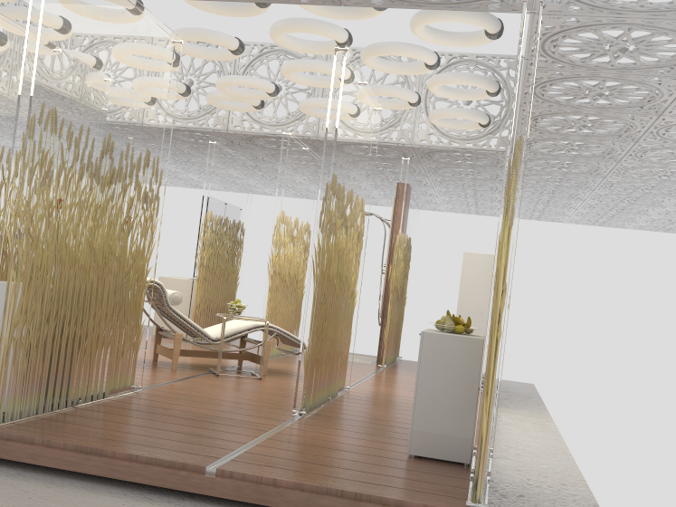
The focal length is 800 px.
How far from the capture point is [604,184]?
11.4m

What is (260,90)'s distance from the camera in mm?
9390

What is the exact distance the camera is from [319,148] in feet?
36.2

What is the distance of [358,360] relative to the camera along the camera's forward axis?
35.3 ft

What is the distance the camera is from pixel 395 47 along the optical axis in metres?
7.02

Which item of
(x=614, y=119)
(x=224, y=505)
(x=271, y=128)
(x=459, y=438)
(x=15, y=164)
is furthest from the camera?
(x=271, y=128)

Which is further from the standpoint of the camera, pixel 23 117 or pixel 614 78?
pixel 614 78

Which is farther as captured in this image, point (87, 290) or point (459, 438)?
point (87, 290)

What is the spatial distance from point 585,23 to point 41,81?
3.37 meters

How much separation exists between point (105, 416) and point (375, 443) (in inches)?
64.3

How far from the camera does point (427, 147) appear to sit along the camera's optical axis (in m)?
10.1

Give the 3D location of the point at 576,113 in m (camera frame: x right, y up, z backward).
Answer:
(2.23, 1.30, -7.57)

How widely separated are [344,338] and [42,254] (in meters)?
2.98

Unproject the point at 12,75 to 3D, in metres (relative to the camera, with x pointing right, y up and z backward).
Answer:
(-2.44, 1.33, -5.98)

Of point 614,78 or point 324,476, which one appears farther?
point 614,78

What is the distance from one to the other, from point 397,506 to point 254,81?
613 centimetres

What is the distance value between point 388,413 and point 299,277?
4218 millimetres

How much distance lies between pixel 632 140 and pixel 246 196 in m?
5.55

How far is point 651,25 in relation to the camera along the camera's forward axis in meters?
5.14

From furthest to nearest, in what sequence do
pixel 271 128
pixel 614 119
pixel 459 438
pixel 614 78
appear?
pixel 271 128 > pixel 614 119 > pixel 614 78 > pixel 459 438

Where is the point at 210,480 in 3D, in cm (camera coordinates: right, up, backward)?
(-60, -107, -375)

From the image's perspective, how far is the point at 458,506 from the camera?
3.63 m

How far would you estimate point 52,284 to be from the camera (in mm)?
4502
